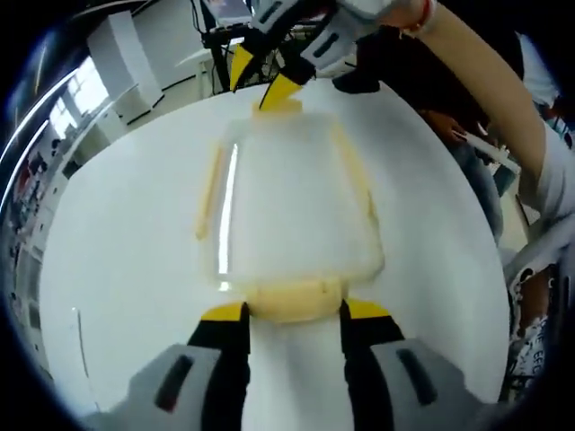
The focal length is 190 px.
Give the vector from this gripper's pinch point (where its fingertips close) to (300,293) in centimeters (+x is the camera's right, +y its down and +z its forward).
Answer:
(0.8, 0.0, -0.9)

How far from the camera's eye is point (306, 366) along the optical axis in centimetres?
9.8

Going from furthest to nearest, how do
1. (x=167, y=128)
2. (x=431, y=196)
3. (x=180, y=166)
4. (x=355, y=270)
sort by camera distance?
(x=167, y=128), (x=180, y=166), (x=431, y=196), (x=355, y=270)

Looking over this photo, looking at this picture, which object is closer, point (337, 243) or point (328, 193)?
point (337, 243)

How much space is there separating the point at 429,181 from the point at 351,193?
9.4 centimetres

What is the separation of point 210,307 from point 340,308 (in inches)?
3.79

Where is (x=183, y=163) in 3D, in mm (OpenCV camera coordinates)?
(-142, -67, 212)

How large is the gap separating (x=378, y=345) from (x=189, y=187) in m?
0.22

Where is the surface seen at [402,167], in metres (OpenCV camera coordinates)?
(0.118, -0.051, 0.172)

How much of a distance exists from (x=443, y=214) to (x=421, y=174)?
1.97 inches

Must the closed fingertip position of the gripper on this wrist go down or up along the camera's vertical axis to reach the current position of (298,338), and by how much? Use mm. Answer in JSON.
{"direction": "down", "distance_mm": 34}

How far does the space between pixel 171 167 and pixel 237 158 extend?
104 millimetres

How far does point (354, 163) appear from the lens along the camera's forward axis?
18.0 cm

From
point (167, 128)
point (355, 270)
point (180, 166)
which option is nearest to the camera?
point (355, 270)

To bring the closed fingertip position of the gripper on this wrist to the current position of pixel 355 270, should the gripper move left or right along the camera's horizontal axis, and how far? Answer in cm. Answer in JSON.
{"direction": "right", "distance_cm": 4.9}

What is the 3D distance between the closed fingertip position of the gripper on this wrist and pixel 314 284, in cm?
1.9

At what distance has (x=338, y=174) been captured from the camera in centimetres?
17.4

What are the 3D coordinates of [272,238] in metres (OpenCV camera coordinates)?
(-0.015, 0.018, 0.149)

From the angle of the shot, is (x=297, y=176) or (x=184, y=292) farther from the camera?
(x=297, y=176)

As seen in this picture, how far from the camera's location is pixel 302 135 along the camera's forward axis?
0.688 feet

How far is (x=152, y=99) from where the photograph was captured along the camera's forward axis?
8.175 feet

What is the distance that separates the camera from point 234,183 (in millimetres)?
182

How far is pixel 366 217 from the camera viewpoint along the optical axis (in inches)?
5.88

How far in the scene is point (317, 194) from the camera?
165 mm

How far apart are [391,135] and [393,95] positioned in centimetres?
14.7

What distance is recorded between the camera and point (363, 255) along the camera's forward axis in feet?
0.44
